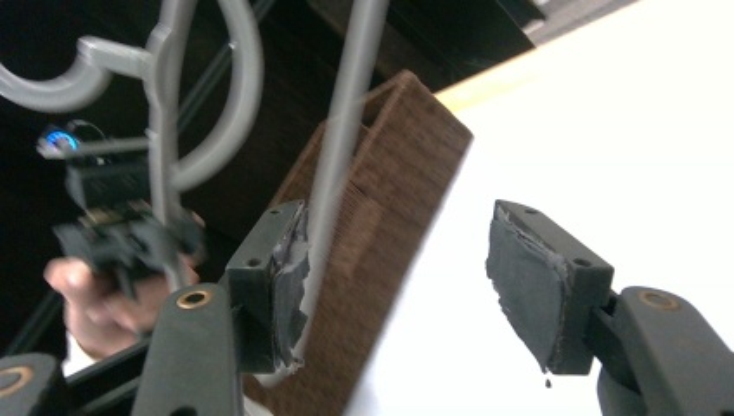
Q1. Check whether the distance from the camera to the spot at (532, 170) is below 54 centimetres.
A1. yes

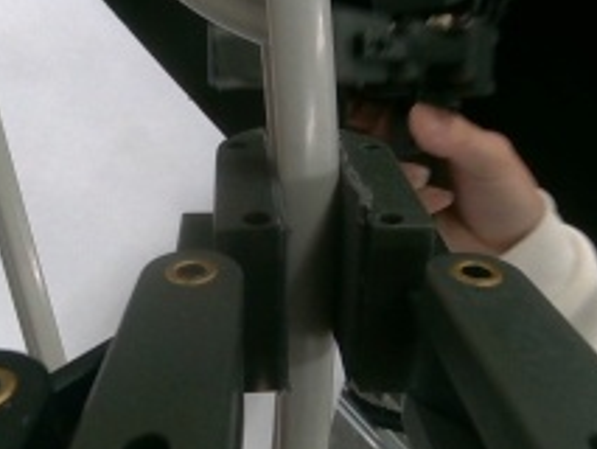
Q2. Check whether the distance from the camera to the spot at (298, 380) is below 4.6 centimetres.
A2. no

